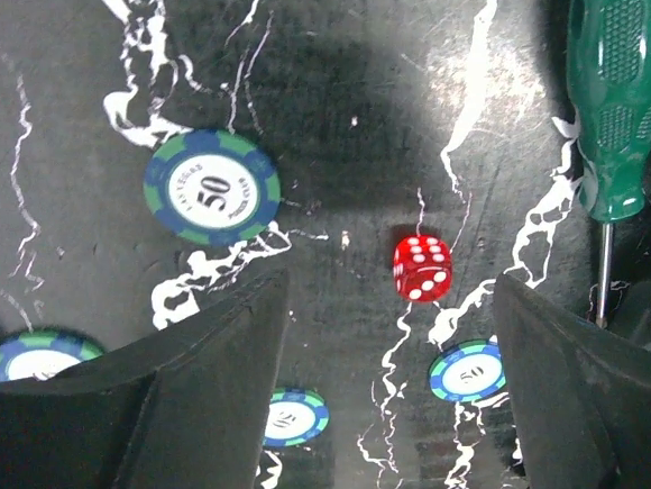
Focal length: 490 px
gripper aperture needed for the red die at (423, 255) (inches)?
approximately 0.8 in
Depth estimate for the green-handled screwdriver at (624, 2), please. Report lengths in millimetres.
approximately 116 mm
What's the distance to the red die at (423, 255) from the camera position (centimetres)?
approximately 16.7 cm
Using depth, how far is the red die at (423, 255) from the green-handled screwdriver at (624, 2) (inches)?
approximately 3.7 in
